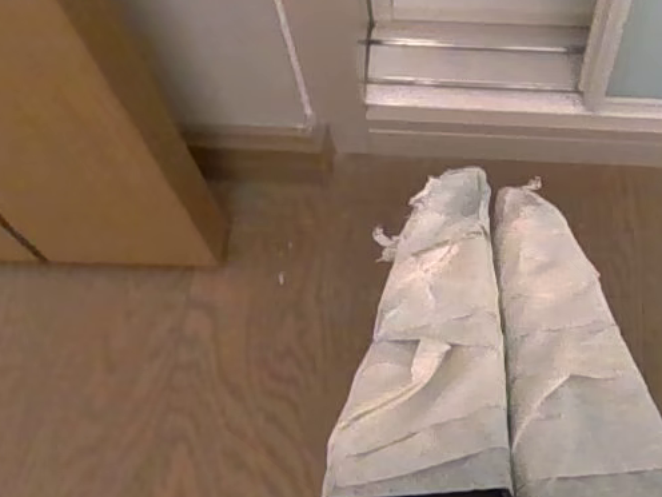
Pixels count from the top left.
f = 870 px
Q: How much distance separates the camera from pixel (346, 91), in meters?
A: Pixel (346, 91) sits about 0.743 meters away.
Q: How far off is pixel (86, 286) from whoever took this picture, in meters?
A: Roughly 0.810 meters from the viewpoint.
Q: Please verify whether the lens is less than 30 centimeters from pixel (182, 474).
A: No
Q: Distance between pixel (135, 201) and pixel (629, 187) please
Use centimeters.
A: Close to 44.4 centimeters.
